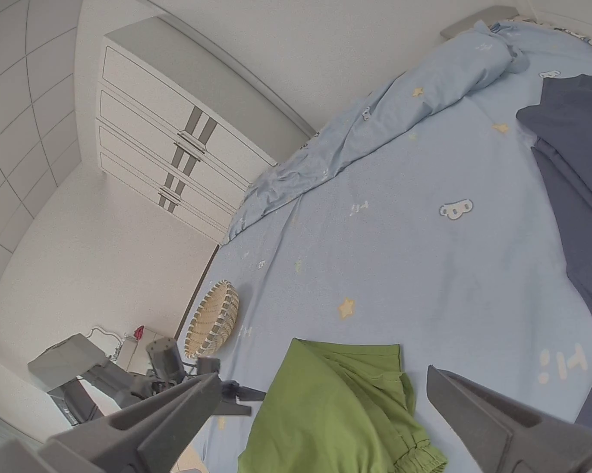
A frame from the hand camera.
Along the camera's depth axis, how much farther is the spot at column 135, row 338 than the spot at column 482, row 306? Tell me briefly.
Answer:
251.4 cm behind.
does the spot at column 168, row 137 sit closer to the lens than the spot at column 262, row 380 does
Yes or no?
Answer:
No.
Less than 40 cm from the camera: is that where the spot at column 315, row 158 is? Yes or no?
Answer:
No.
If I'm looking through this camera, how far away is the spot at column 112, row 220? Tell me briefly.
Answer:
Roughly 285.5 cm from the viewpoint.
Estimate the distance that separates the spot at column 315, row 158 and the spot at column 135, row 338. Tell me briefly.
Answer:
approx 355.2 cm
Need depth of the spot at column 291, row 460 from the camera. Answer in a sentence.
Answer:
I'd say 20.0 cm.
